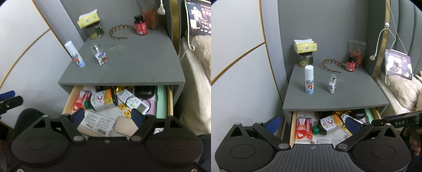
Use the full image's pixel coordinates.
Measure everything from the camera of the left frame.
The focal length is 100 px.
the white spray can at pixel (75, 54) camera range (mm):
362
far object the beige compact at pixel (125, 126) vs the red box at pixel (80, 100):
red box
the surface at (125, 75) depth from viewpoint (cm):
30.1
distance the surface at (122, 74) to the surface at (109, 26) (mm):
436
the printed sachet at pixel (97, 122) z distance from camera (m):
0.384
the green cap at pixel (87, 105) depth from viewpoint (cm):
41.1
